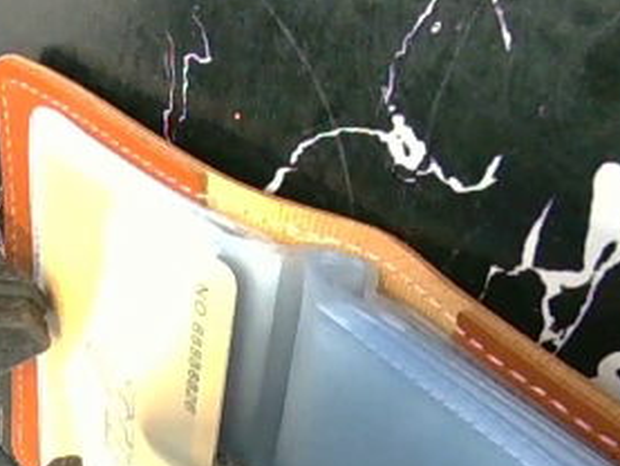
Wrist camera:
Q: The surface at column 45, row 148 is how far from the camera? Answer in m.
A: 0.152 meters
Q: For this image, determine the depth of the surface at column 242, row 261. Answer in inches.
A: 4.9 inches
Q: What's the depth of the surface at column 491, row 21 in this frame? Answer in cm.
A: 10.4 centimeters
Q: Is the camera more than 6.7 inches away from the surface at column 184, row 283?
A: no
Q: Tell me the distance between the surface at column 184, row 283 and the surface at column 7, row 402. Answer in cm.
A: 11.0 centimeters
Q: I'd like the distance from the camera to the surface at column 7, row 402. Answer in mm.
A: 217 millimeters
